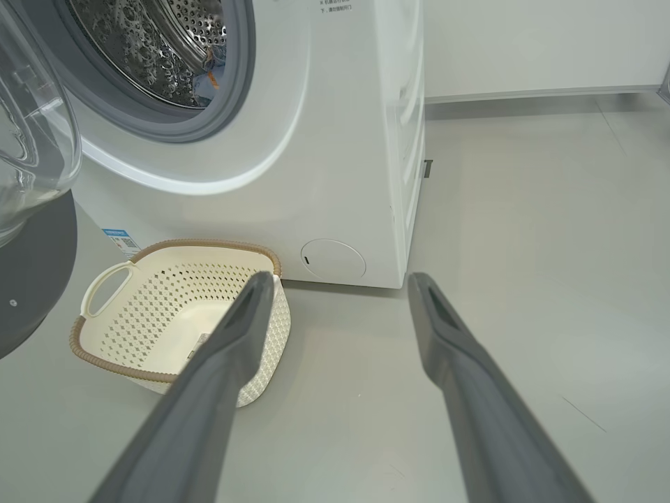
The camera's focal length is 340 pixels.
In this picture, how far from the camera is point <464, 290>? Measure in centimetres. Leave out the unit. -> 59.3
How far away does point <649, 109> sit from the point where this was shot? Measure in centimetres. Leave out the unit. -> 91.6
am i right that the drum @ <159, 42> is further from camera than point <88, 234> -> no
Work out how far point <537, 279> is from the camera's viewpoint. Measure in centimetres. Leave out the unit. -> 58.5
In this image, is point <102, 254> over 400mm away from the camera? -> yes
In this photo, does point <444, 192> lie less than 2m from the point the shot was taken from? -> yes
